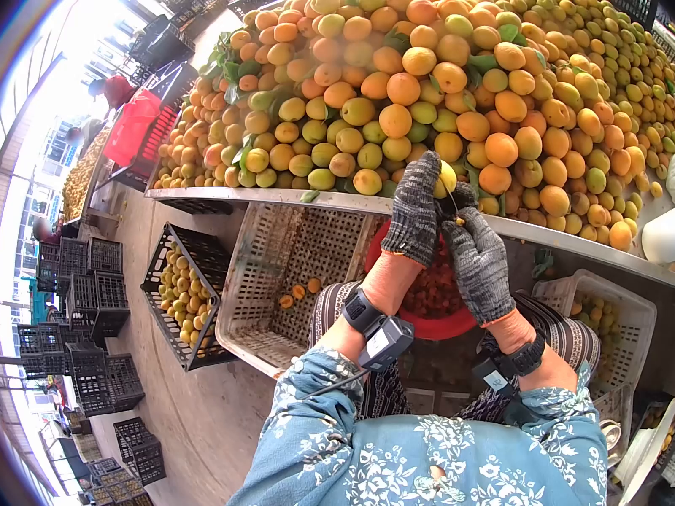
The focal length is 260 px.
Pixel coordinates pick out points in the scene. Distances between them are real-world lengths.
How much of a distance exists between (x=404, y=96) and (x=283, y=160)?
0.243 m

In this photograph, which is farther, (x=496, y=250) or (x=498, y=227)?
(x=498, y=227)

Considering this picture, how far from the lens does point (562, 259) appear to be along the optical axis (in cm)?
58.6

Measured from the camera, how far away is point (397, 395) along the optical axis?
366 millimetres

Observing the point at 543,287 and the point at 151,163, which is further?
the point at 151,163

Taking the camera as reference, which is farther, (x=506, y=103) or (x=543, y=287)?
(x=543, y=287)

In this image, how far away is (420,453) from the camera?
20.5 cm

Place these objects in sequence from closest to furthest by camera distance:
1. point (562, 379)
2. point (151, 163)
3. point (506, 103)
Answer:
point (562, 379) → point (506, 103) → point (151, 163)

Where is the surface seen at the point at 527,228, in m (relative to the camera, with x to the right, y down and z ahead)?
(0.268, -0.040, 0.297)

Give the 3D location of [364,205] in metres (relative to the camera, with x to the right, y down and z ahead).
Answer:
(0.041, -0.074, 0.393)

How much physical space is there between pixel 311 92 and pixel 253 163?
166 mm

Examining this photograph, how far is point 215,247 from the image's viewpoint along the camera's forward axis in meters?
1.051

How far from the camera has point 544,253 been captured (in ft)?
2.093

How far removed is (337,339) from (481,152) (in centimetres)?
33.7

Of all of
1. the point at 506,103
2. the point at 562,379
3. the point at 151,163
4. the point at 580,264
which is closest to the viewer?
the point at 562,379

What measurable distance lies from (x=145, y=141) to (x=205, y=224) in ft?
1.847

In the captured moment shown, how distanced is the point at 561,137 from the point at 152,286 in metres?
1.344

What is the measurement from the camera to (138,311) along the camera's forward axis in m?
1.334

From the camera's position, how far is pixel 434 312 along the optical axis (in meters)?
0.643

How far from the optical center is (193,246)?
0.878 metres

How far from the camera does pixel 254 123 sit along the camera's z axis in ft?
1.446

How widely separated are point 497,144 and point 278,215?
2.197 ft

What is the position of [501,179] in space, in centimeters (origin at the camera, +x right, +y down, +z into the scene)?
(23.5, -11.1, 31.2)
